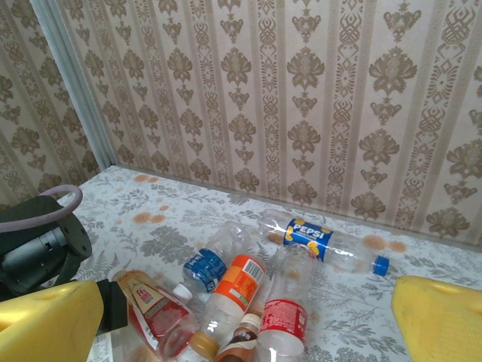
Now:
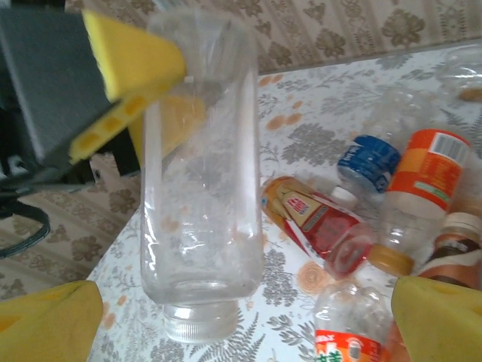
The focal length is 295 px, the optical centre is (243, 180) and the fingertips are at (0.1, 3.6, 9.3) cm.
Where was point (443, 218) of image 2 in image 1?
[241, 316]
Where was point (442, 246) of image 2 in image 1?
[237, 335]
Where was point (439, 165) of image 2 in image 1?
[245, 280]
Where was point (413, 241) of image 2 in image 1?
[221, 331]
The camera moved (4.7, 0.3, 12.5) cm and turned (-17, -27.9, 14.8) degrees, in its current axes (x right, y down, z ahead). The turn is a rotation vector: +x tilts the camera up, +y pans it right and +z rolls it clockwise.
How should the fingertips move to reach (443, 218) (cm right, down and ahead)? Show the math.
Same point in image 1: (241, 316)
Lens distortion: small, but the point shifts too little to triangulate reliably
Depth ≈ 27.7 cm
Right of the camera ≈ 19.0 cm
Down from the camera ≈ 3.6 cm
From the fingertips = (right, down, depth) - fingertips = (19.0, 3.6, 27.7) - (0.1, 3.6, 9.3) = (18.9, 0.0, 18.4) cm
If I closed now, would that point be between the fingertips? no
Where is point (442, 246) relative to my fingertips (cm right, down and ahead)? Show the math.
Same point in image 1: (237, 335)
Lens distortion: small, but the point shifts too little to triangulate reliably
Depth ≈ 25.6 cm
Right of the camera ≈ 17.5 cm
Down from the camera ≈ 5.8 cm
From the fingertips = (right, down, depth) - fingertips = (17.5, 5.8, 25.6) - (0.1, 3.6, 9.3) = (17.4, 2.2, 16.3) cm
If I closed now, would that point be between the fingertips? no
